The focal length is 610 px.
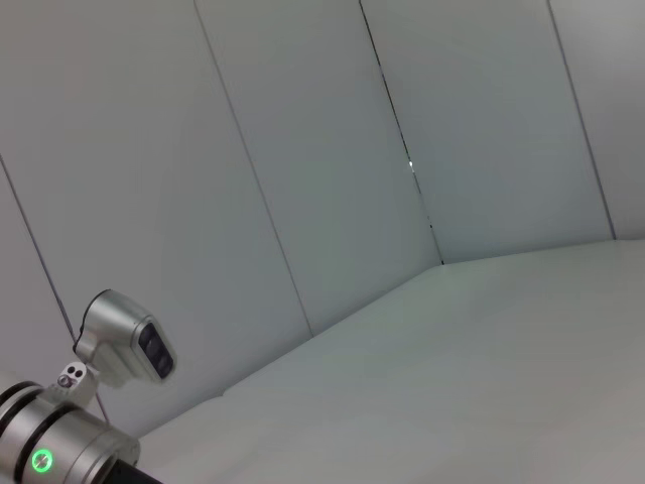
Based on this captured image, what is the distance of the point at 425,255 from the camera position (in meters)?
1.320

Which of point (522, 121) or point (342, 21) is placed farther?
point (342, 21)

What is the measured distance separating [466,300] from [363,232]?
11.56 inches

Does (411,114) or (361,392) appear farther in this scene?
(411,114)

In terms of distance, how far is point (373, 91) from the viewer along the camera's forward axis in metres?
1.264

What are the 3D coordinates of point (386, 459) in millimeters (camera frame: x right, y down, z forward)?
(54, 201, 573)

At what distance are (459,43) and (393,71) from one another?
0.170 meters

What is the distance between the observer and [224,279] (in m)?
1.026

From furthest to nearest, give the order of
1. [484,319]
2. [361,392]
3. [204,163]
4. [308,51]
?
[308,51]
[204,163]
[484,319]
[361,392]

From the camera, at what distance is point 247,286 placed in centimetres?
105.2

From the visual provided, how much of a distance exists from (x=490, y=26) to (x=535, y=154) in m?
0.235

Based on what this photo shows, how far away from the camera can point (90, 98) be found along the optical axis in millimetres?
916

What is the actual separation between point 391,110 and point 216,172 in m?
0.445

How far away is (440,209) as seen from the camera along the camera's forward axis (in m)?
1.286

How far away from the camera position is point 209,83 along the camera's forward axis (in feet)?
3.402

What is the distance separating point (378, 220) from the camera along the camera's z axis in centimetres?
124.7

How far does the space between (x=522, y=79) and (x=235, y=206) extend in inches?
21.14

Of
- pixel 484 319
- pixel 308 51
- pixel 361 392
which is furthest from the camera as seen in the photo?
pixel 308 51

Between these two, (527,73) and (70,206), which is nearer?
(70,206)

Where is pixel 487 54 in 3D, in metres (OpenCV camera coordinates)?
(0.280, -0.333, 1.084)

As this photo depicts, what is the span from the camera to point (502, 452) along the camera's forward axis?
0.515 metres

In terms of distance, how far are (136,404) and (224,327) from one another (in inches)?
7.14

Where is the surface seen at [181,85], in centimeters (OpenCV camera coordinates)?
(-24.0, -26.1, 100.7)
